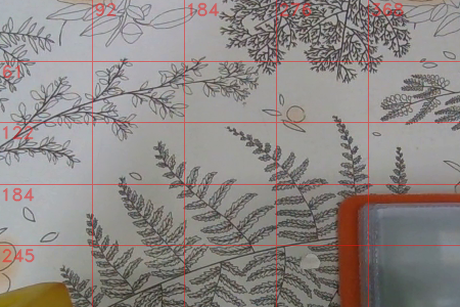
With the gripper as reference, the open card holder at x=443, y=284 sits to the right.
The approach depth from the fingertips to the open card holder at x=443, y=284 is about 36 millimeters.
